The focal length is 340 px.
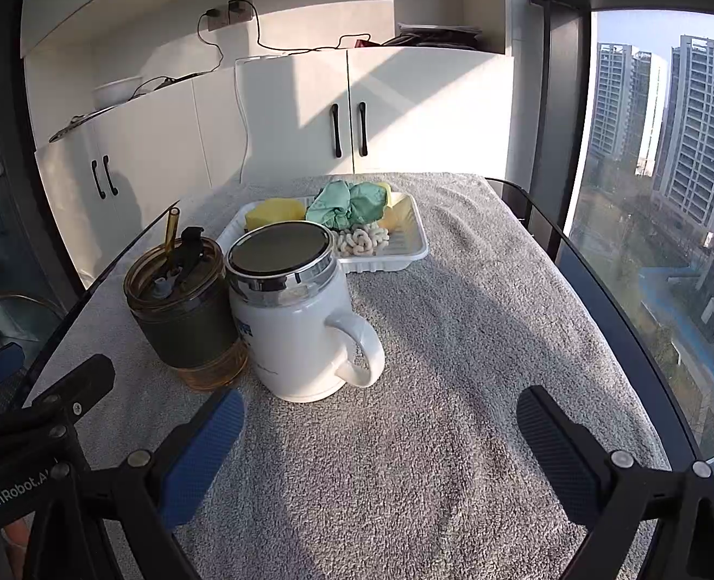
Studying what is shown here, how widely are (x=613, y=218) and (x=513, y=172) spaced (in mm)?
328

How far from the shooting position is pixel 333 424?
237 mm

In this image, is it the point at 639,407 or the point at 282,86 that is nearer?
the point at 639,407

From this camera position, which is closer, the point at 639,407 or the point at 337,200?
the point at 639,407

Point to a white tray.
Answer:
(411, 248)

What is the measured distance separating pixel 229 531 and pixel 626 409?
0.327 metres

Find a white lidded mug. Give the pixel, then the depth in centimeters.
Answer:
[297, 324], 20.6 centimeters

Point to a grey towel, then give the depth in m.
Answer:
(460,351), 0.284 m

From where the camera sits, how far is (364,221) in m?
0.394

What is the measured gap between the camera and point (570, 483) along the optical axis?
59 millimetres

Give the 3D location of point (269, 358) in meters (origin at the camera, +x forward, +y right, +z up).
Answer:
(0.221, -0.061, -0.047)

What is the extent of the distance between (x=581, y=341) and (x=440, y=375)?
0.155 meters

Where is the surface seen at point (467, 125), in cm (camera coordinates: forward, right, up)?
(68.6, 25.4, 38.9)

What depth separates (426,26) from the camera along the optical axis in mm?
631

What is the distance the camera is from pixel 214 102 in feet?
2.190

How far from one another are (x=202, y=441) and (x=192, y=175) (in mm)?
886

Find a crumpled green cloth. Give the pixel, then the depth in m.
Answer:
[348, 205], 0.397 m

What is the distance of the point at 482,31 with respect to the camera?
646 millimetres

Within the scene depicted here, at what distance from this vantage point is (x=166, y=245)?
0.213m

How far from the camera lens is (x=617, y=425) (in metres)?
0.195

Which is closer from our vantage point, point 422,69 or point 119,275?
point 119,275
